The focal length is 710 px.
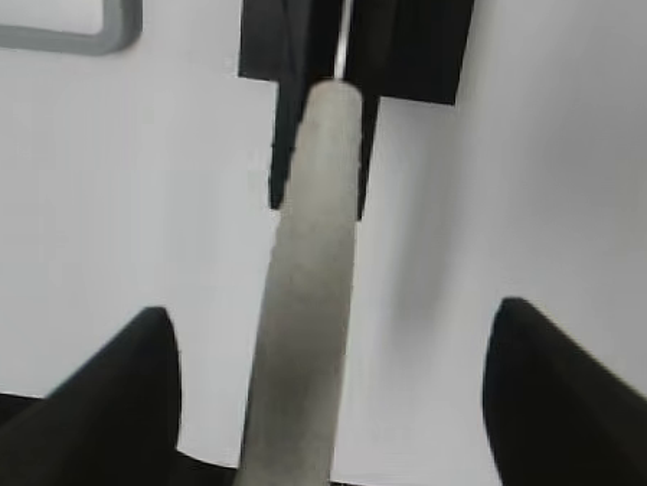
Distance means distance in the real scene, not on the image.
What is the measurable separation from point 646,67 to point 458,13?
0.068 meters

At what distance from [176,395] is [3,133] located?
194 millimetres

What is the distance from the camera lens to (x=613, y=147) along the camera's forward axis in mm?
253

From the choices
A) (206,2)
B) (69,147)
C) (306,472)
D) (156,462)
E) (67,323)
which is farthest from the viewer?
(67,323)

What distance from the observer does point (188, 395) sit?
321 mm

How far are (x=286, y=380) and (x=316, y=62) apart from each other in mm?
58

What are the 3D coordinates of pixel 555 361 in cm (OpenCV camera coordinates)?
(3.1, 1.6, 9.6)

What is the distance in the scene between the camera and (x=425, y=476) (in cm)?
33.0

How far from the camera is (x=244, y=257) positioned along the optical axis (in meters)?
0.288

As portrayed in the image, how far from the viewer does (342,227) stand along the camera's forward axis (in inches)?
4.89

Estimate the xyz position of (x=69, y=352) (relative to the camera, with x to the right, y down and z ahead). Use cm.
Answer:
(-11.1, 4.8, 31.6)

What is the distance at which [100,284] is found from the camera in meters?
0.299

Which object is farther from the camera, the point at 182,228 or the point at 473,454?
the point at 473,454

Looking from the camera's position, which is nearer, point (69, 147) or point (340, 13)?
point (340, 13)

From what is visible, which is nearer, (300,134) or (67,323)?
(300,134)

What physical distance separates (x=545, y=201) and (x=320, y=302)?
164 millimetres

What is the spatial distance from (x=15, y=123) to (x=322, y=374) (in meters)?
0.193

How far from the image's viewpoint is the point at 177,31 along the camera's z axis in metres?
0.250

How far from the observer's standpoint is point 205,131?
0.265 meters

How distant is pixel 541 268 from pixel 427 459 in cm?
10.7

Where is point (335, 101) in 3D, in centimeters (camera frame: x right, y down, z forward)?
(0.2, -2.3, 11.6)

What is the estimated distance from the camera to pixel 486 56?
244 mm

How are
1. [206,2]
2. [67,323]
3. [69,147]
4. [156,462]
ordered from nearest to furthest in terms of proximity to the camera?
[156,462]
[206,2]
[69,147]
[67,323]
